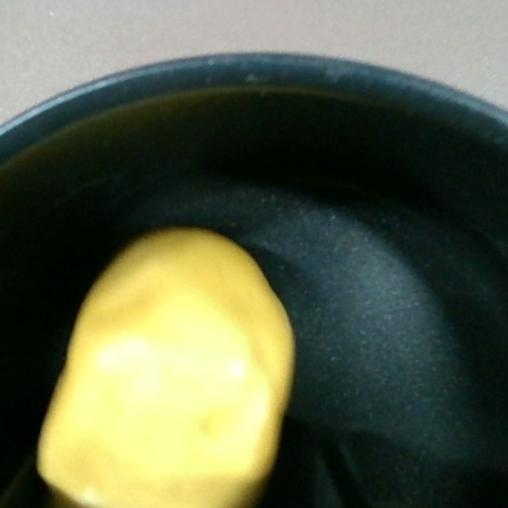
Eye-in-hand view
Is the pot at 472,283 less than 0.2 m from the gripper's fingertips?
Yes.
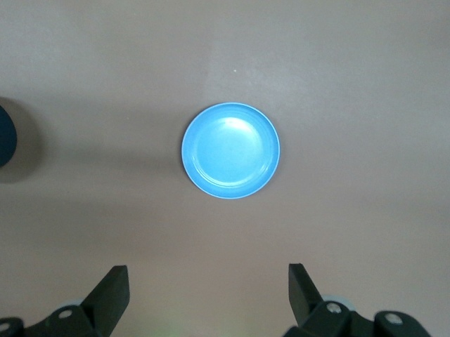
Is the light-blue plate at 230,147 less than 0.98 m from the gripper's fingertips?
Yes.
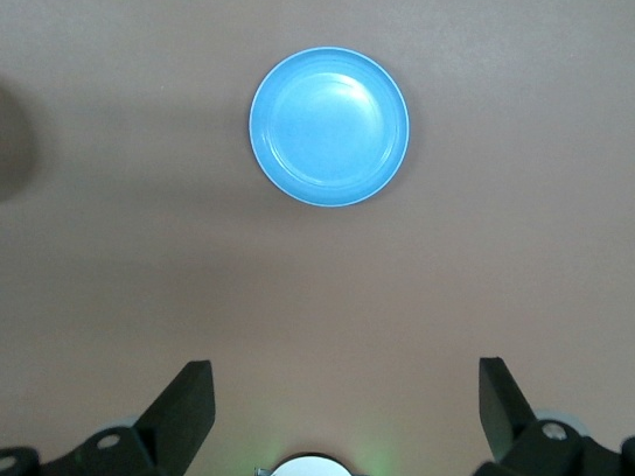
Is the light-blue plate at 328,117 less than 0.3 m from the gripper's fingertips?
No.
